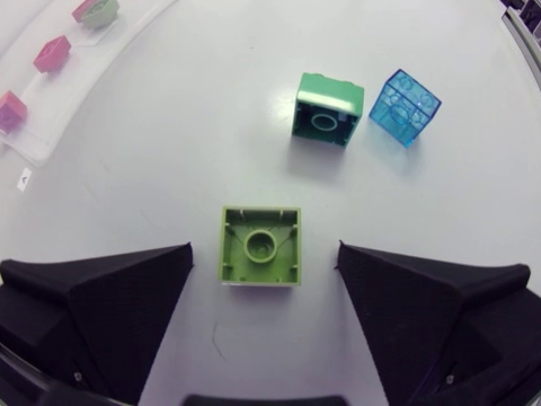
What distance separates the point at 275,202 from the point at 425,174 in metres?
0.091

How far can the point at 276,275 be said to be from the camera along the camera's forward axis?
10.0 cm

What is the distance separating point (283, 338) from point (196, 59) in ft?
0.602

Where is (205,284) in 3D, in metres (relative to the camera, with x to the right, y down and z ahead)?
(-0.031, 0.039, 0.115)

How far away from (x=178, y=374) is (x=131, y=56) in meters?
0.225

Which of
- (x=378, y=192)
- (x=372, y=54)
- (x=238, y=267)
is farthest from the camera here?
(x=372, y=54)

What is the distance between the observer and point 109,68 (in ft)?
0.522

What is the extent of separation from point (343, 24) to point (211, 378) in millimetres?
262

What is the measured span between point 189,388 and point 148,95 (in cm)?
17.9

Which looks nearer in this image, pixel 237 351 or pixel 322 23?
pixel 237 351

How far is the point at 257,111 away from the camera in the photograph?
143mm

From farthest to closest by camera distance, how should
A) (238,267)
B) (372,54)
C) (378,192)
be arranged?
(372,54) → (378,192) → (238,267)

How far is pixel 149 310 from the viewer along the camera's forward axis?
6.8 cm

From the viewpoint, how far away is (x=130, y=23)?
0.179 meters

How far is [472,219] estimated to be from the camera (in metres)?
0.123

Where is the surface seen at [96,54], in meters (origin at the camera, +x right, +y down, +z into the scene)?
(-0.163, -0.135, 0.167)

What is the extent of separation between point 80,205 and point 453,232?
0.224 metres

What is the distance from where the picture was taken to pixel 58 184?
0.426 ft

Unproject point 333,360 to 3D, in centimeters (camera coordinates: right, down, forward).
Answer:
(3.0, 7.6, 10.4)

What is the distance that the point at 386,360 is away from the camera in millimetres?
69

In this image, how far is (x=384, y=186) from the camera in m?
0.129

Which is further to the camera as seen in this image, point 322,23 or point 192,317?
point 322,23
